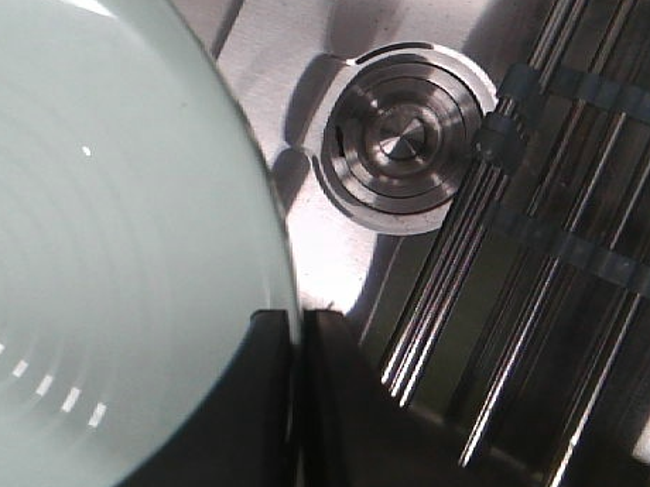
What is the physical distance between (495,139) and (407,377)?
4.46 inches

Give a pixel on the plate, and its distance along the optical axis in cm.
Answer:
[33, 237], 14.0 cm

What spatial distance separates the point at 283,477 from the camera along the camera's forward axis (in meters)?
0.101

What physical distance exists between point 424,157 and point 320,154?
0.075 meters

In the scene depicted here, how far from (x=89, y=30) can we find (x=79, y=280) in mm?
50

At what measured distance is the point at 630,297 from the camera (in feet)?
1.092

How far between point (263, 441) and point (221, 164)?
0.200 ft

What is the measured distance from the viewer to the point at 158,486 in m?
0.067

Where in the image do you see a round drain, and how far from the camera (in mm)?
[400, 146], 482 mm

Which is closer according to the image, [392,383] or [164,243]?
[164,243]

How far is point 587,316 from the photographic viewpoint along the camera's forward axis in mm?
395

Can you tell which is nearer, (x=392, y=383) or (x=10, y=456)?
(x=10, y=456)

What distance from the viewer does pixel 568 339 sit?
402 mm

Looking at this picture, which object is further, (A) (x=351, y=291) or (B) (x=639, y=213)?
(A) (x=351, y=291)

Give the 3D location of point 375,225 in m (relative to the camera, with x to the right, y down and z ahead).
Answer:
(0.035, -0.013, 0.475)

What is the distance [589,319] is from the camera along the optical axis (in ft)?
1.295

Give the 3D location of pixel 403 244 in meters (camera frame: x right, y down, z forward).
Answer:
(0.053, 0.001, 0.469)

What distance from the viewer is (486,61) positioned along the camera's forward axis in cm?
46.6

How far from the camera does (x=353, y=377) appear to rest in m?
0.092
